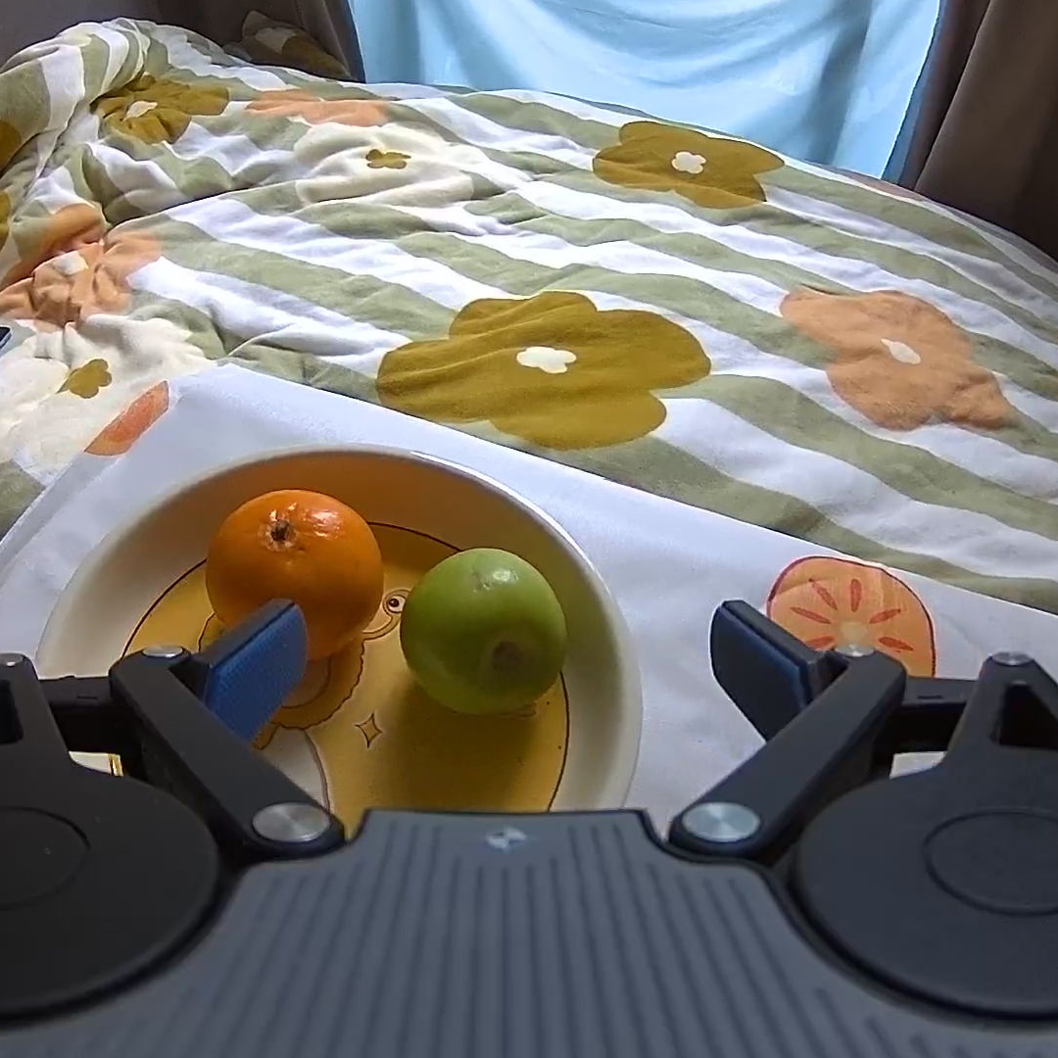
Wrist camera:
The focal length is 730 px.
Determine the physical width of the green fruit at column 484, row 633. 4.9 centimeters
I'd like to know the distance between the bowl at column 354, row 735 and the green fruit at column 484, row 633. 6.3 centimeters
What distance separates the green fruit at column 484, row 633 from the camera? 21.0 centimeters
